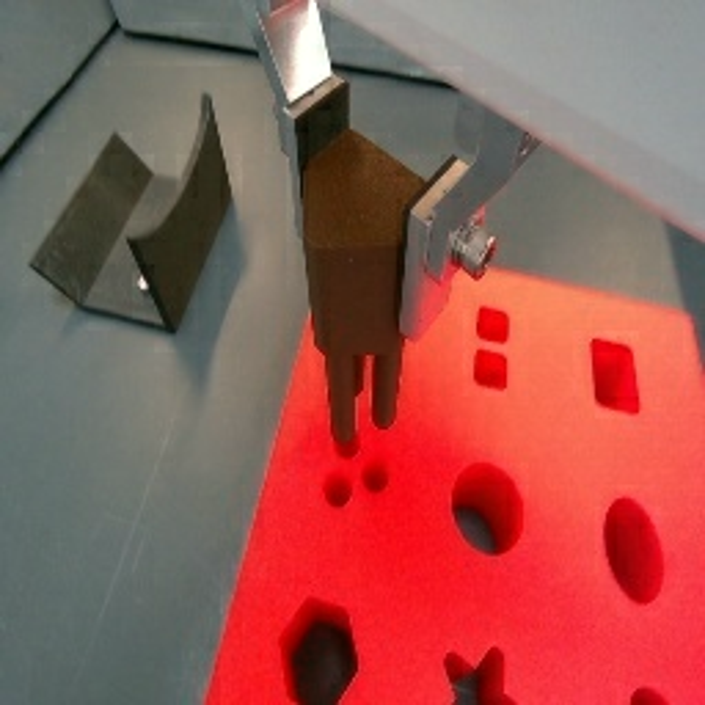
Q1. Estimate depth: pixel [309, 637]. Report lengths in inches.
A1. About 9.1 inches

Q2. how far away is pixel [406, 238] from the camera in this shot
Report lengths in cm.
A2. About 12.1 centimetres

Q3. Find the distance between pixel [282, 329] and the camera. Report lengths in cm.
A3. About 32.1 centimetres

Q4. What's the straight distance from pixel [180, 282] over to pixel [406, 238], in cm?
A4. About 24.2 centimetres

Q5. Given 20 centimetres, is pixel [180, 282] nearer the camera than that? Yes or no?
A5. No

